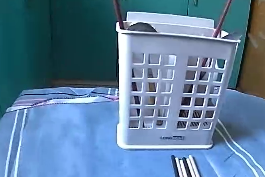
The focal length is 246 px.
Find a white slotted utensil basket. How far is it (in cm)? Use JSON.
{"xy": [175, 91], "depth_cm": 28.7}
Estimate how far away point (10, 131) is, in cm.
34.7
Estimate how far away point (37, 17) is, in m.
1.171
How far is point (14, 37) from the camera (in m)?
0.931
